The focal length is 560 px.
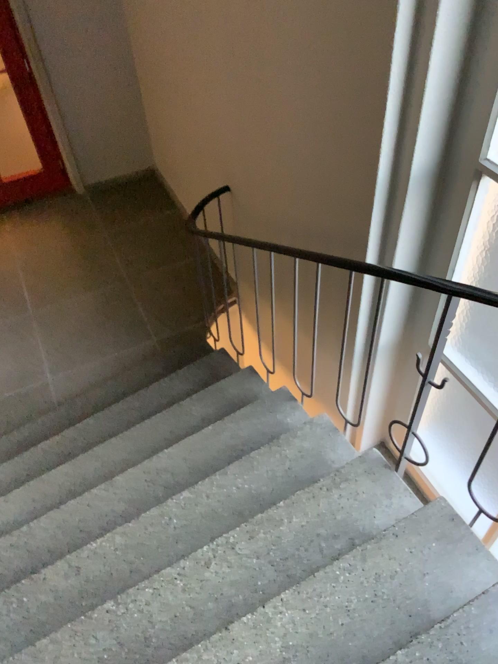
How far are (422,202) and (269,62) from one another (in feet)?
2.95

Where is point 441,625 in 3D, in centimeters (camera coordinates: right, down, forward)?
(53, 82, 151)

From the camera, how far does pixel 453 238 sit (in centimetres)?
195

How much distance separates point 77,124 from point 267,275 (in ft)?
9.10

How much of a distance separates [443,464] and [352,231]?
5.30 feet

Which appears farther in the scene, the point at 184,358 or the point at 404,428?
the point at 184,358

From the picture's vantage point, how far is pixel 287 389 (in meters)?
2.73

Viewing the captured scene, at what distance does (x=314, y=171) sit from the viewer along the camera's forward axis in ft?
7.48

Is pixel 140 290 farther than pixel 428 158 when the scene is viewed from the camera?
Yes

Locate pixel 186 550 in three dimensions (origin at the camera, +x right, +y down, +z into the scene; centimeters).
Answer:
(-22, 83, 204)

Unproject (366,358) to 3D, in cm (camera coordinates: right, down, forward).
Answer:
(51, 14, 241)

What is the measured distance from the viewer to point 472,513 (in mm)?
2664

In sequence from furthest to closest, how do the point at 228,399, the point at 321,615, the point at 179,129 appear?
the point at 179,129, the point at 228,399, the point at 321,615

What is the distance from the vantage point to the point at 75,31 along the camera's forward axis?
415cm

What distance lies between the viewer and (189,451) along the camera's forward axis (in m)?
2.55

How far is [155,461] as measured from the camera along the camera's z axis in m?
2.52

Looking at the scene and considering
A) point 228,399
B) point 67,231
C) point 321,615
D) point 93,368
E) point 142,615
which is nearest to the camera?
point 321,615

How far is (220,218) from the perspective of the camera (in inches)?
144

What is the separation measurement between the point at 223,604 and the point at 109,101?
4096 mm

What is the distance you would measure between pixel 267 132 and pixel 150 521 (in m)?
1.76

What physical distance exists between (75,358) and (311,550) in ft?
7.79

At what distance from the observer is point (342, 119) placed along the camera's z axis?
1.94m

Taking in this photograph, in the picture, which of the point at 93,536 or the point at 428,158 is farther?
the point at 93,536
